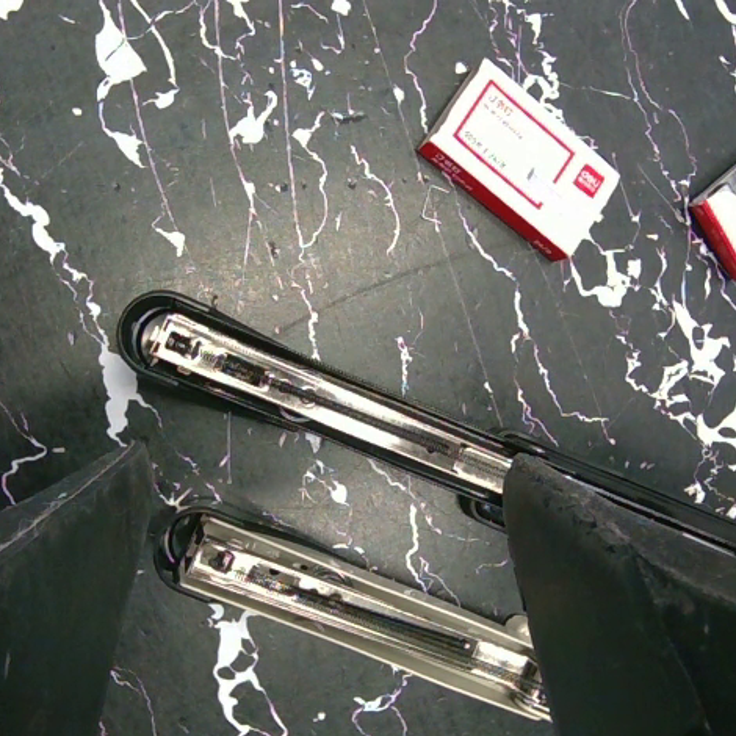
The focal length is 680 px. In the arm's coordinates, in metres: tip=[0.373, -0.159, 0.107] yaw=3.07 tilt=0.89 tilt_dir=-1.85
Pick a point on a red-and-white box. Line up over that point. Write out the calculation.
Red-and-white box: at (498, 144)
Spot straight below the gripper: (259, 430)
Error right in the picture ≈ 0.083 m
Error up in the picture ≈ 0.103 m
Picture right, in the arm's axes = (cos(yaw), sin(yaw)) = (cos(3.07), sin(3.07)) = (-0.997, 0.072)
Picture up, in the arm's axes = (-sin(yaw), cos(yaw)) = (-0.072, -0.997)
Move = error right * picture right + error up * picture up = 0.083 * (-0.997, 0.072) + 0.103 * (-0.072, -0.997) = (-0.090, -0.097) m
Goal = tip + move = (0.373, -0.159) + (-0.090, -0.097) = (0.283, -0.256) m
Length of the move = sqrt((-0.090)^2 + (-0.097)^2) = 0.132 m
Lined up before the move (within 0.02 m)? 0.132 >= 0.02, so no
